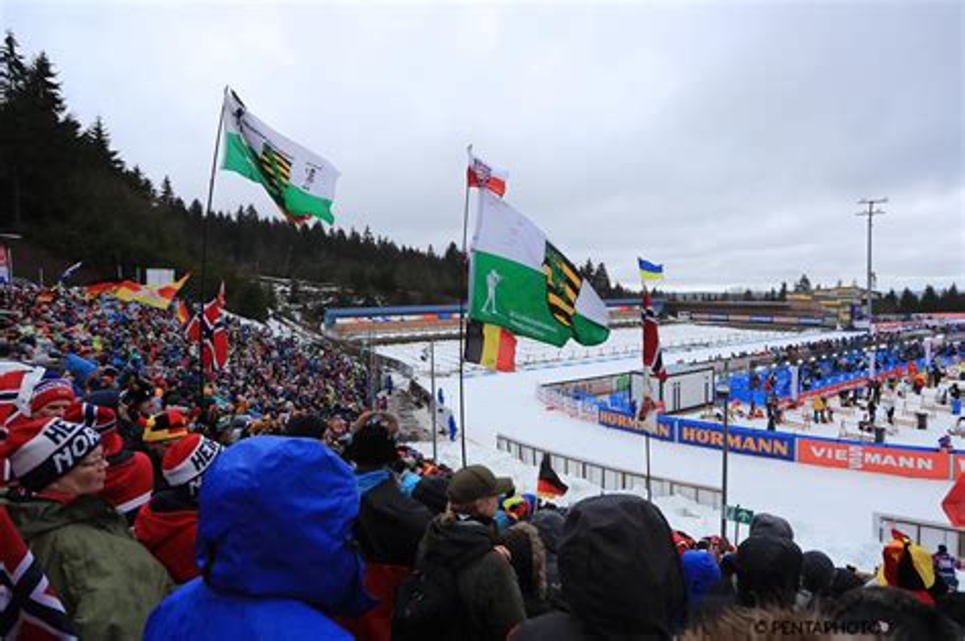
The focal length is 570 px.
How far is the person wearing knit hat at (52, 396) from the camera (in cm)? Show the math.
Edge pixels: (30, 399), (75, 399)
True size ≈ 30.3 cm
Apparent size = 75 - 30 = 45 px
Depth = focal length * true size / apparent size = 570 * 30.3 / 45 = 383.8 cm
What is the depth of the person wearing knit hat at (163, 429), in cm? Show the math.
Edge pixels: (143, 441), (187, 413)
True size ≈ 34.4 cm
Apparent size = sqrt((187 - 143)^2 + (441 - 413)^2) = 52 px
Depth = focal length * true size / apparent size = 570 * 34.4 / 52 = 377.1 cm
